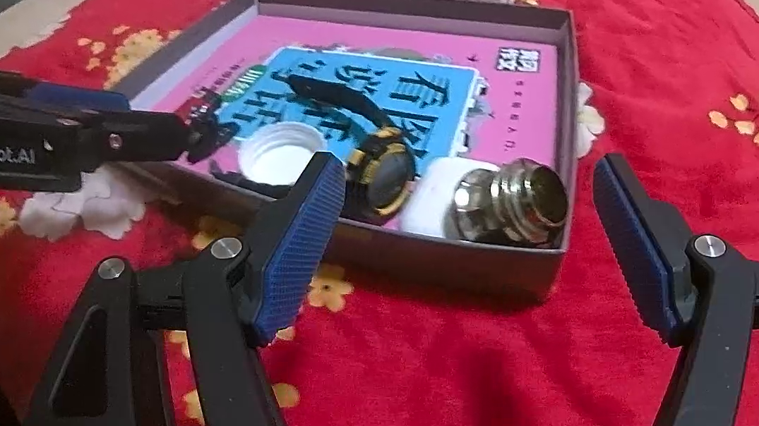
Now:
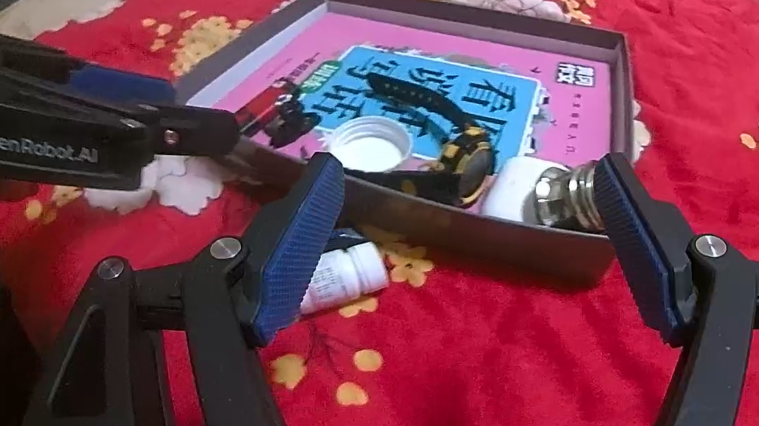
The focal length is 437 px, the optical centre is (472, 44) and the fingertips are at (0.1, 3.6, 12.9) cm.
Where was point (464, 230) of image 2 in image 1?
[385, 247]
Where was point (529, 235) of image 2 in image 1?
[456, 252]
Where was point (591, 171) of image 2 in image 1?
[522, 172]
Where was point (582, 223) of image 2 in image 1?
[510, 235]
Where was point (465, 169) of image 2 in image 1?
[374, 177]
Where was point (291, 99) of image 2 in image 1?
[206, 111]
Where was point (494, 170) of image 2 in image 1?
[416, 174]
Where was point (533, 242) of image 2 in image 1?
[462, 260]
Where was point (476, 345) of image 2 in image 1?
[401, 377]
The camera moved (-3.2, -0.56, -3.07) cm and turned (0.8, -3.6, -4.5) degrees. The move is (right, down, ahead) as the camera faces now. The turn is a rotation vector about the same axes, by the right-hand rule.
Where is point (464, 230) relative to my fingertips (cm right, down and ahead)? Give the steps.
Same point in image 1: (385, 247)
Lens distortion: too large to triangulate
Estimated depth: about 19.8 cm
Right of the camera: about -0.4 cm
Down from the camera: about 9.0 cm
From the fingertips = (right, down, depth) - fingertips = (-0.4, 9.0, 19.8) - (0.1, 3.6, 12.9) = (-0.5, 5.4, 6.9) cm
Between the fingers? no
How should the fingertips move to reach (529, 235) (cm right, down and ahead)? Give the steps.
Same point in image 1: (456, 252)
Lens distortion: too large to triangulate
Estimated depth: about 18.8 cm
Right of the camera: about 2.6 cm
Down from the camera: about 8.9 cm
From the fingertips = (right, down, depth) - fingertips = (2.6, 8.9, 18.8) - (0.1, 3.6, 12.9) = (2.5, 5.3, 5.9) cm
Between the fingers? no
